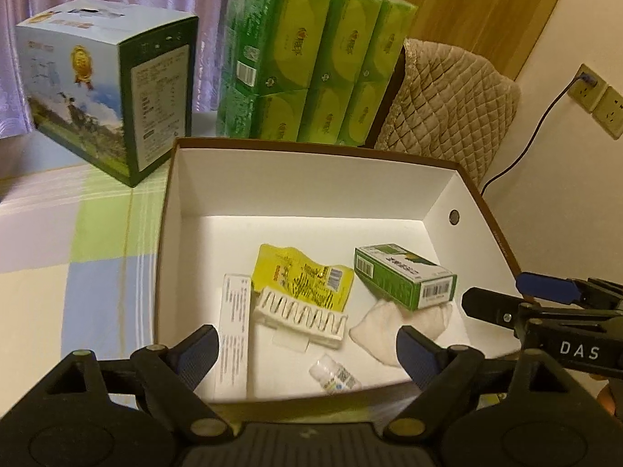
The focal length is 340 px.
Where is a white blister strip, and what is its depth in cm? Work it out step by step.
Pixel: (301, 319)
Edges: (255, 302), (345, 333)
Size in pixels = √((345 - 255)² + (333 - 302)²) = 95 px
Real size ≈ 8.7 cm
Depth = focal length × real size / size in pixels = 340 × 8.7 / 95 = 31.1 cm
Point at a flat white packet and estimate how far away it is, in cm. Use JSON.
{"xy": [235, 319], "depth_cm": 29.4}
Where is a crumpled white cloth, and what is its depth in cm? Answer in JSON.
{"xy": [380, 328], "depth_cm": 33.8}
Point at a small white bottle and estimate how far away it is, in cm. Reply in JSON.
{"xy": [335, 375], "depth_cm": 31.1}
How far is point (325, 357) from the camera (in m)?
0.329
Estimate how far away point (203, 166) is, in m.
0.337
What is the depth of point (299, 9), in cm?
29.1
